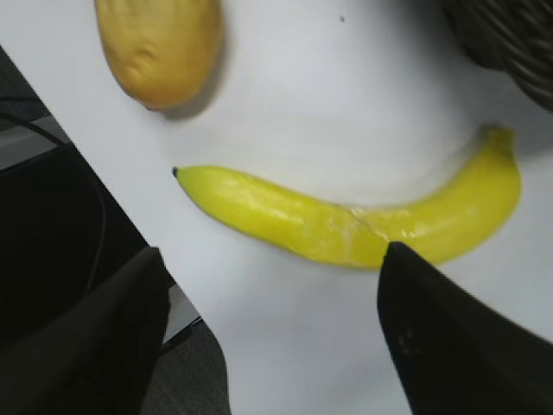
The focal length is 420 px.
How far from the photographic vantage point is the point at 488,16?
0.449 feet

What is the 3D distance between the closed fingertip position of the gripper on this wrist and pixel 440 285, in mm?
46

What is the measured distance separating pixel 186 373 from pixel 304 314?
88.6 cm

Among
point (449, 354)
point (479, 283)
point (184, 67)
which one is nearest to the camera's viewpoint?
point (449, 354)

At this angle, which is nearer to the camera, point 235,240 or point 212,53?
point 212,53

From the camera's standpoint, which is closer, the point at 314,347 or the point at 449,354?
the point at 449,354

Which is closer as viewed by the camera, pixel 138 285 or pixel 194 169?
pixel 138 285

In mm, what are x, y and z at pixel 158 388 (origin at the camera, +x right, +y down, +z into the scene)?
(-290, 476, 1034)

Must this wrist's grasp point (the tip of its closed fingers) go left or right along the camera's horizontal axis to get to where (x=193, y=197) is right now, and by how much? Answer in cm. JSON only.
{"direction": "left", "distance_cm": 4.3}

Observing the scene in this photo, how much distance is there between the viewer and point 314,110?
23.4 centimetres

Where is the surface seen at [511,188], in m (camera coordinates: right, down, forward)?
(0.112, -0.001, 0.206)

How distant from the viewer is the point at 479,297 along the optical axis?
234 mm

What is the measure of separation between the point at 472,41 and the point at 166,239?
0.194 m

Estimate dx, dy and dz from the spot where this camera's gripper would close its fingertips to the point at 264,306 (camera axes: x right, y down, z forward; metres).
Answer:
(-0.007, 0.042, 0.128)

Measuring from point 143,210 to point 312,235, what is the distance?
0.341ft

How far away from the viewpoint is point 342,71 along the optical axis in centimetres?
23.0

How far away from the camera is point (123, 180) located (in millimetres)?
250

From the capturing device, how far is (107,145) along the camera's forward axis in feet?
0.815

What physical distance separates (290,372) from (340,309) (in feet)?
0.161

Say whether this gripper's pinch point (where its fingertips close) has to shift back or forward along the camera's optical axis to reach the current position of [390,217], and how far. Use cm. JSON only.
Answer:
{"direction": "forward", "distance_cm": 9.2}

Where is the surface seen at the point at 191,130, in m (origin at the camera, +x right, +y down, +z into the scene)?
(-0.050, -0.035, 0.243)

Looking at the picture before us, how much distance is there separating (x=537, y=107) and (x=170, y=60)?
0.186 m

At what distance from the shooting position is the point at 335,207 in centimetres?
21.7

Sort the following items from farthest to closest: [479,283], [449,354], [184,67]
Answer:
[479,283] → [184,67] → [449,354]

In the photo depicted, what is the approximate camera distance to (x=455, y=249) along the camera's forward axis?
0.210 m

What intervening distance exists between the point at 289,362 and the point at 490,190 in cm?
14.7

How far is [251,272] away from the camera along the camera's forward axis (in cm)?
24.7
